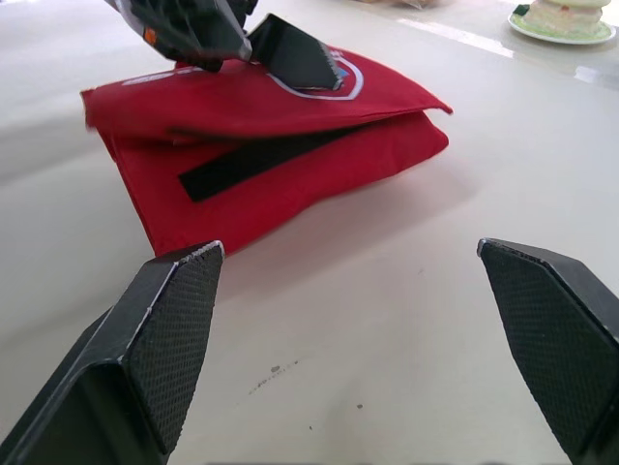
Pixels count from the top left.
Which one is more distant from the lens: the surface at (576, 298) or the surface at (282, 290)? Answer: The surface at (282, 290)
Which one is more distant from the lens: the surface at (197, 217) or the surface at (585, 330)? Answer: The surface at (197, 217)
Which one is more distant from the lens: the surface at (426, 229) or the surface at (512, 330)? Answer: The surface at (426, 229)
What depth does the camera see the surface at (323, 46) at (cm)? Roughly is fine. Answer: ~21 cm
